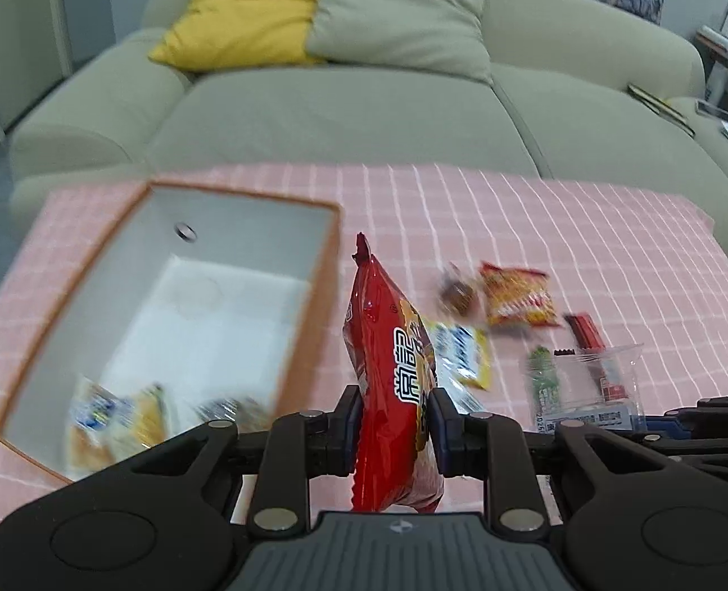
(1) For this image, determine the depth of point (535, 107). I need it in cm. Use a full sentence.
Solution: Point (535, 107) has a depth from the camera of 84.2 cm.
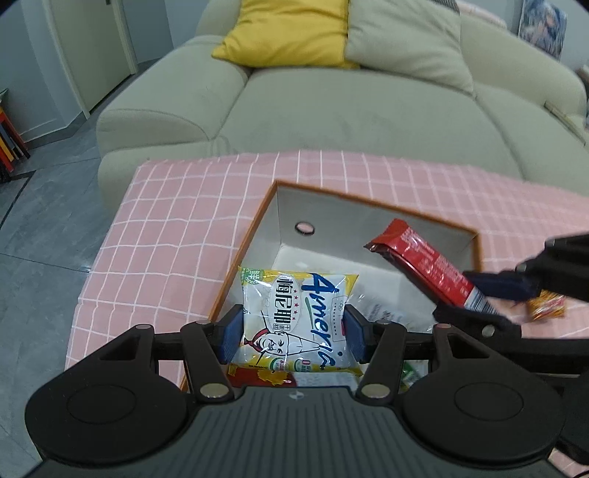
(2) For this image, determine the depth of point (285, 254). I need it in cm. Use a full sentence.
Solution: Point (285, 254) has a depth from the camera of 34.7 cm.
